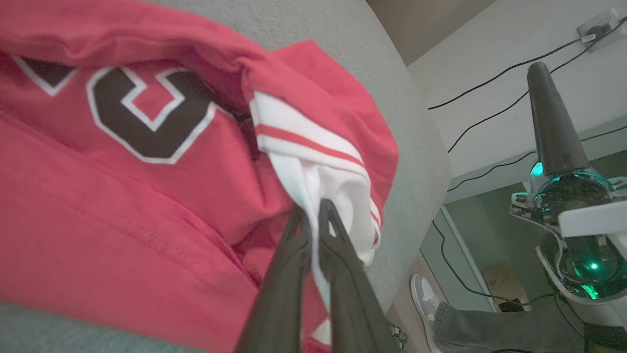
Question: The spot at pixel (522, 168) vs the spot at pixel (339, 38): how much deeper into the scene is the first, in centimeters?
Answer: 38.5 cm

Question: Can you tell me which is farther away, the spot at pixel (244, 27) or the spot at pixel (490, 60)?
Answer: the spot at pixel (490, 60)

Question: What is the direct line distance between the spot at pixel (490, 60) and the spot at pixel (244, 27), in centimeters?
Answer: 86.8 cm

Question: Guess how far the spot at pixel (518, 126) is from the lens. In centimeters, please.
Answer: 75.5 cm

Question: Checking: how far is the spot at pixel (461, 94) from my camera right now, in centimeters?
Answer: 82.4 cm

Question: If you measured straight from the spot at pixel (511, 87) to the spot at pixel (522, 168) with a ruler, what would you get, in centimeters?
Answer: 26.3 cm

Question: Depth to the spot at pixel (511, 87), please. In centimeters, please.
Answer: 73.8 cm

